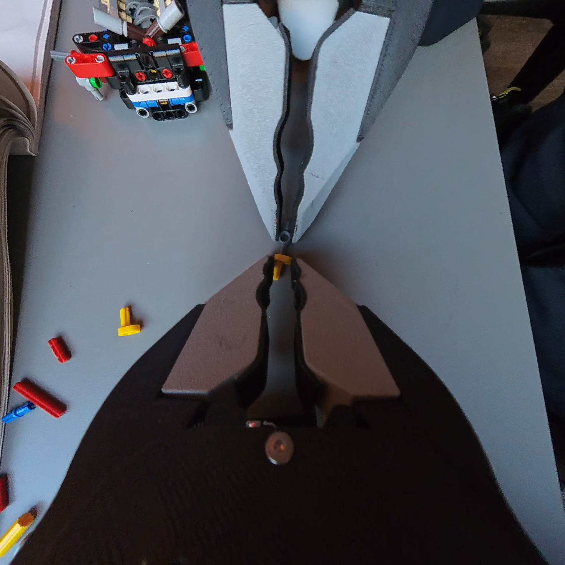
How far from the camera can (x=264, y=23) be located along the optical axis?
0.091 metres

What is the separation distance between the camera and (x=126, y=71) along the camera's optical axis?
141mm

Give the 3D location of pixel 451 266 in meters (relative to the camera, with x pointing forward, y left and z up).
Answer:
(0.159, -0.113, 0.011)

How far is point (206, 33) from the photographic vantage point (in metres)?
0.094

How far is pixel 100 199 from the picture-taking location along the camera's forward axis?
0.156 meters

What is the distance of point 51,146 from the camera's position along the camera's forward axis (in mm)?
160

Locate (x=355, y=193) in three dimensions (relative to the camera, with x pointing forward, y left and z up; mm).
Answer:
(165, -51, 62)

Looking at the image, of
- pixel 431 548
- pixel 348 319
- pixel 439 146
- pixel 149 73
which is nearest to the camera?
pixel 431 548

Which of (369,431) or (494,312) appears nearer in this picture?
(369,431)

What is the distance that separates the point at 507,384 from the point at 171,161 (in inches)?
10.31

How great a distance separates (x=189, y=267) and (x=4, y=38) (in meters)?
0.208

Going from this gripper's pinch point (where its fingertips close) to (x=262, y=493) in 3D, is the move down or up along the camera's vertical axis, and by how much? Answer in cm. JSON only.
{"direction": "down", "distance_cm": 5.4}

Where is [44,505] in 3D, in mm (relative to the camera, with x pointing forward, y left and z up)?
(127, 128, -120)

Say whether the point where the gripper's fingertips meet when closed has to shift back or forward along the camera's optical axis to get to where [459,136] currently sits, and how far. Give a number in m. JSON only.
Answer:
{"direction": "forward", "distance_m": 0.022}

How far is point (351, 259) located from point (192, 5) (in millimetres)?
138

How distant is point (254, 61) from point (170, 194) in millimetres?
94

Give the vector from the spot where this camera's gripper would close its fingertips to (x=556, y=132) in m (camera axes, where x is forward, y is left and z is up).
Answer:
(0.028, -0.208, 0.099)

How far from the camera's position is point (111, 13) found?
0.453 ft

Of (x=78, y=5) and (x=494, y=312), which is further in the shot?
(x=78, y=5)

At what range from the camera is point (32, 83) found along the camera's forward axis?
16.1 cm

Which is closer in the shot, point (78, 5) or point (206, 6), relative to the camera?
point (206, 6)

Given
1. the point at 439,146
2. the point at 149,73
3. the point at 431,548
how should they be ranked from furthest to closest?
the point at 439,146 → the point at 149,73 → the point at 431,548

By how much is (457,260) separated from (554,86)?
4.151 ft

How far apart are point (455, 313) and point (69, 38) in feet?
1.100

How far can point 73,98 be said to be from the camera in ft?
0.547

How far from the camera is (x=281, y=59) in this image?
0.097 m

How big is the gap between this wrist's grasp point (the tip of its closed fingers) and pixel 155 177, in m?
0.103
